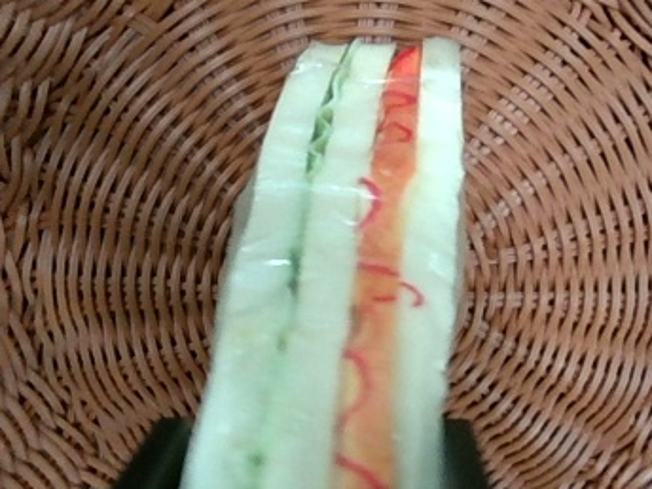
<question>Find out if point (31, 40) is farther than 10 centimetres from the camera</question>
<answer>Yes.</answer>
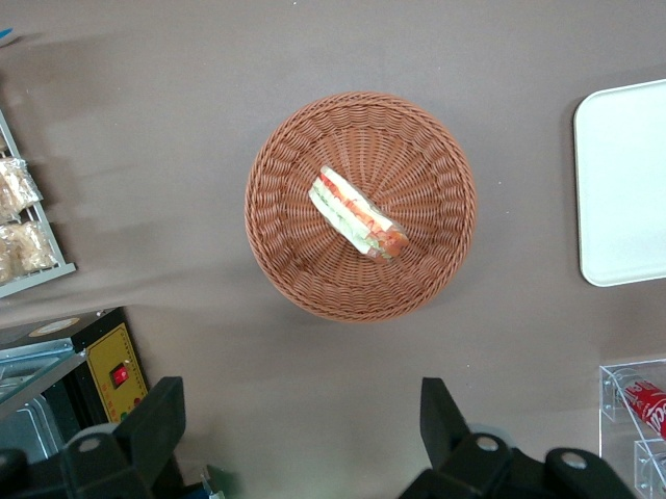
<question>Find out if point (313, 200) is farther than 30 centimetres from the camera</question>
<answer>Yes.</answer>
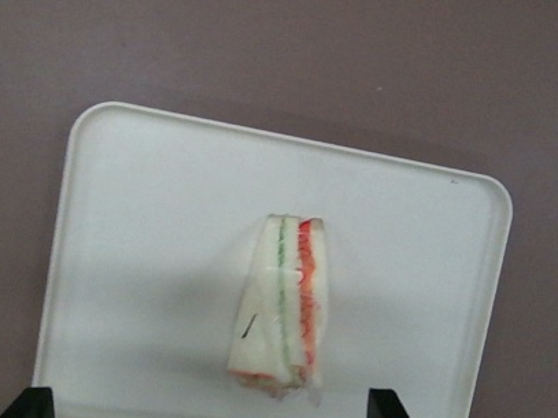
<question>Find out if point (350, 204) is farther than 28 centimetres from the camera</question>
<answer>Yes.</answer>
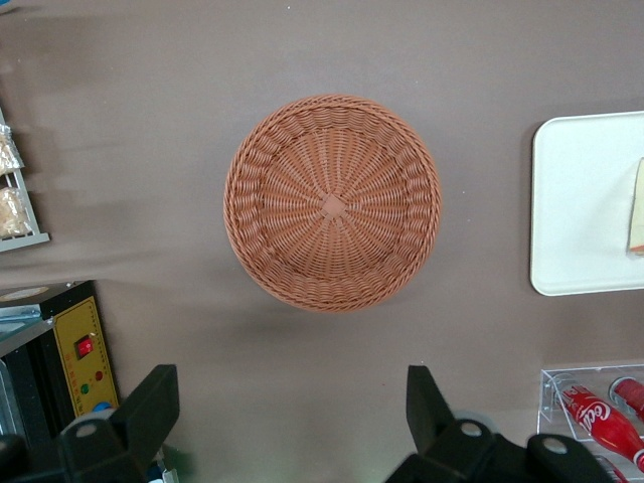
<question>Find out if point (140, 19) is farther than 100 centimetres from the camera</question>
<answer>No.</answer>
